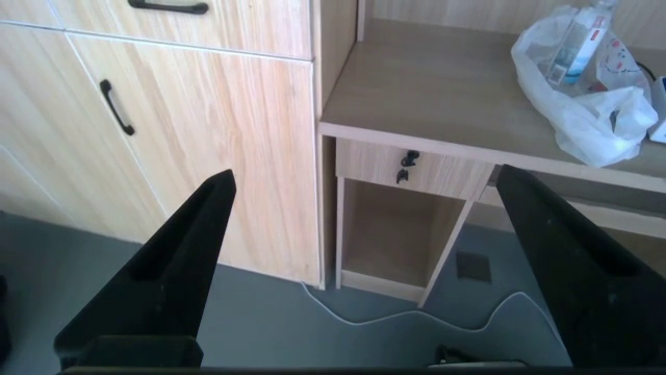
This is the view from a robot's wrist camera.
Straight-line distance, the spot at pixel <301, 18> to the spot at pixel <129, 85>?
[A] 168.0 cm
[B] 358.4 cm
[C] 78.8 cm
[D] 36.9 cm
Answer: [D]
The spot at pixel <301, 18> or the spot at pixel <347, 256>: which one is farther away from the camera?
[A] the spot at pixel <301, 18>
[B] the spot at pixel <347, 256>
Answer: [B]
Give the depth of the spot at pixel <376, 336> relative to the camera.
[A] 101.8 cm
[B] 26.7 cm
[C] 198.8 cm
[D] 52.1 cm
Answer: [A]
What's the depth of the spot at pixel <244, 293> in this frame?
[A] 109.0 cm
[B] 73.1 cm
[C] 49.0 cm
[D] 32.8 cm
Answer: [A]
Report the point-to-point distance between the spot at pixel <376, 336> and the spot at pixel <244, 293>.
[A] 85.4 cm
[B] 43.4 cm
[C] 168.3 cm
[D] 331.5 cm
Answer: [B]
